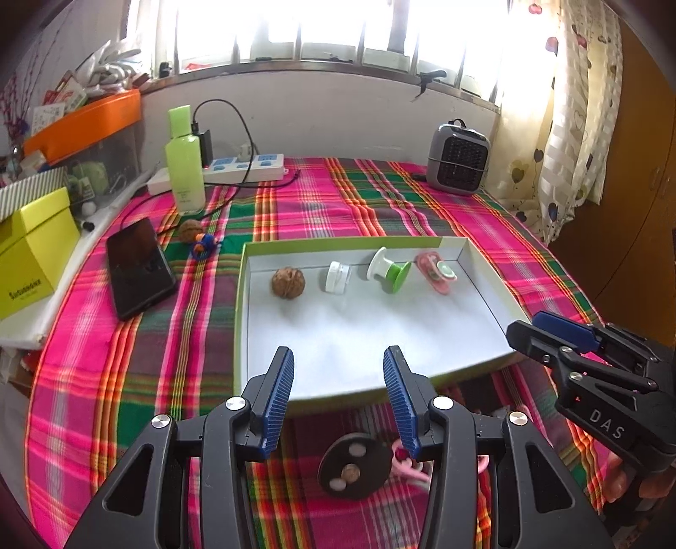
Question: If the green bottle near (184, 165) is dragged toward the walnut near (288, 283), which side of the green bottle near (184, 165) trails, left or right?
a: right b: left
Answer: b

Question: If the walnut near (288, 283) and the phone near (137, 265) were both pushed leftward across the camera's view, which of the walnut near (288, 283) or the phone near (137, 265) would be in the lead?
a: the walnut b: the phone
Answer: b

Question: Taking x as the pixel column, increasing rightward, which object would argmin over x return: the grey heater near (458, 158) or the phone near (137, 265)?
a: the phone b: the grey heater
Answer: a

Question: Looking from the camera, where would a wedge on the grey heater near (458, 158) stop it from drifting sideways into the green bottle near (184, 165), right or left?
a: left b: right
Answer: a

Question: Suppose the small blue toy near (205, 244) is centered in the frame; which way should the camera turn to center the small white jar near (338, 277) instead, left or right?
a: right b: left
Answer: a

